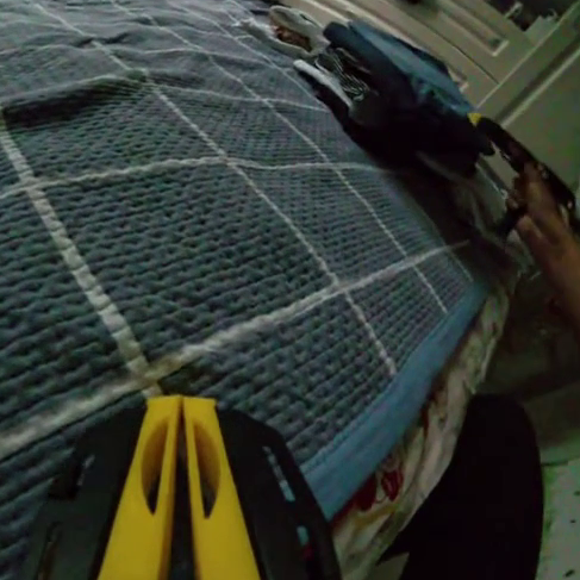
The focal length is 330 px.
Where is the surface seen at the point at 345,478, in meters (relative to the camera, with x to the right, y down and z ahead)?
(0.051, 0.140, 0.237)

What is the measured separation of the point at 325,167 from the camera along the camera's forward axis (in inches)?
22.84

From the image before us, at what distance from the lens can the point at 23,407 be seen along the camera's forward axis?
0.14 m

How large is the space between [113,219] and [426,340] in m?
0.40

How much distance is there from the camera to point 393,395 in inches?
13.03

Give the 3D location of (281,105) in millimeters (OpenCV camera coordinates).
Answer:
(5, -380, 673)

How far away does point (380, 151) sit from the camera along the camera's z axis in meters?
0.79

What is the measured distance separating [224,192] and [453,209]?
74.6cm

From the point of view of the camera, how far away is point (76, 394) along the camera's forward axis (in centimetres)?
16.4

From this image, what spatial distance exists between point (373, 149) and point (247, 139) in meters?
0.40

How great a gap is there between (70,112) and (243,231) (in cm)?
26.2

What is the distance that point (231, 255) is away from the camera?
31.7cm

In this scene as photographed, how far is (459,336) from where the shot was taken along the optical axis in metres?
0.52

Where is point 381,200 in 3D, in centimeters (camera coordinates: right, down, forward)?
(17.0, -16.7, 63.1)

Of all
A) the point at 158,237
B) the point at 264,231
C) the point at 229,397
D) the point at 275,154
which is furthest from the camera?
the point at 275,154

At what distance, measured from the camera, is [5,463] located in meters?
0.12

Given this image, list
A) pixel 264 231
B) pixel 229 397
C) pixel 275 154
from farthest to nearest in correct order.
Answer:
pixel 275 154 > pixel 264 231 > pixel 229 397

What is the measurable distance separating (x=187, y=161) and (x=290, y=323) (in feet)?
0.73

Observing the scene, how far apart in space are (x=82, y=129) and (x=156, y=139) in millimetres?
86

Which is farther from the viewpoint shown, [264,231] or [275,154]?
[275,154]

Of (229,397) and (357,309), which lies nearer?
(229,397)

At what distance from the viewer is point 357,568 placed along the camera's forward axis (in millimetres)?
218

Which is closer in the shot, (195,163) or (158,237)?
(158,237)
